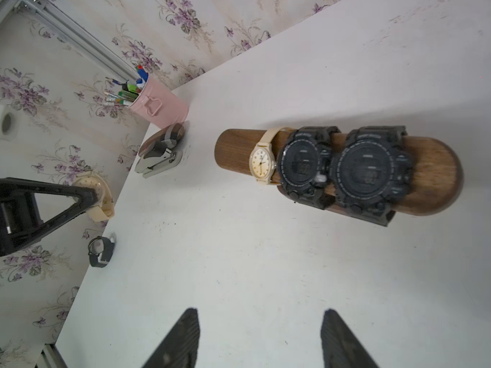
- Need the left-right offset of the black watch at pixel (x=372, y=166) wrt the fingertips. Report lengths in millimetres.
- 78 millimetres to the right to line up with the black watch at pixel (x=372, y=166).
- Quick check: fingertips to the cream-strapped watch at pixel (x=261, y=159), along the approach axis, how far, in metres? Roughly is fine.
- 0.17 metres forward.
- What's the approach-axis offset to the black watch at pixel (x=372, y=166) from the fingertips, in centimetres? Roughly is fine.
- Looks like 9 centimetres.
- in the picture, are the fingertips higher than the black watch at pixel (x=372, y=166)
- No.
